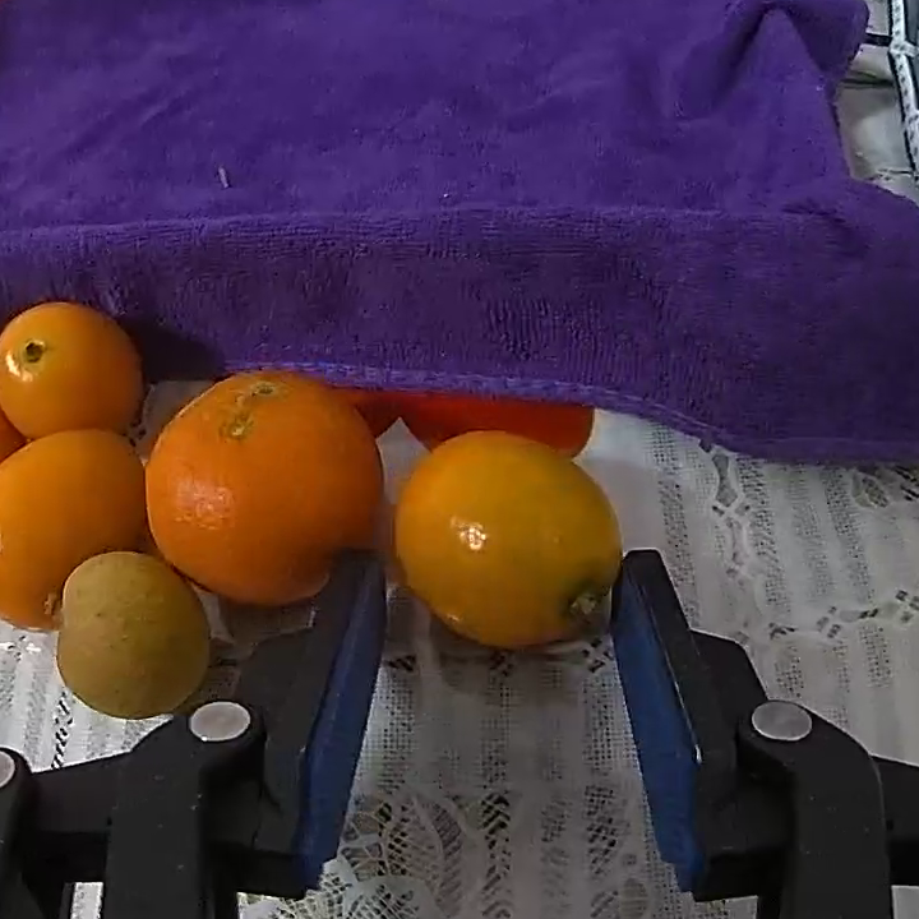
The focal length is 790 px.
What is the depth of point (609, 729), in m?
0.112
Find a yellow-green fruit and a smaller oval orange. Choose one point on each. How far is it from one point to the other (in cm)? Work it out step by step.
Yellow-green fruit: pixel (134, 632), depth ≈ 10.7 cm
Smaller oval orange: pixel (507, 539), depth ≈ 10.8 cm
Offset across the image ≈ 5.9 cm
Depth offset = 10.8 − 10.7 = 0.1 cm
Straight-line distance = √(offset across the image² + depth offset²) = √(5.9² + 0.1²) = 5.9 cm
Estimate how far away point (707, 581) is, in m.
0.127
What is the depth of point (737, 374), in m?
0.131
